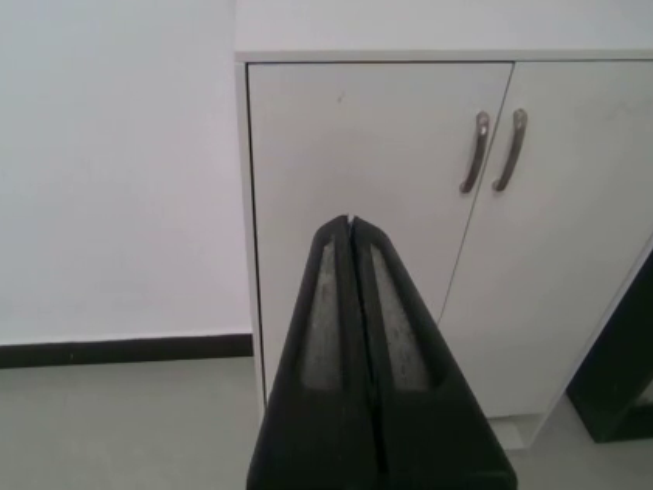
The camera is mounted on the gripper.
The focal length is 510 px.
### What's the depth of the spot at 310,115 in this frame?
43.0 cm

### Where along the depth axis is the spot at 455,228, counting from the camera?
54.7 cm

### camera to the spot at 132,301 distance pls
89.9 cm

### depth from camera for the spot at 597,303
65.7 cm

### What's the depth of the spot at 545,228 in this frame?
56.3 cm

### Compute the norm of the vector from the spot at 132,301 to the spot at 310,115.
61.6 cm

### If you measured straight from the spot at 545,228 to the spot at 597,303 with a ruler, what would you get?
17.0 cm

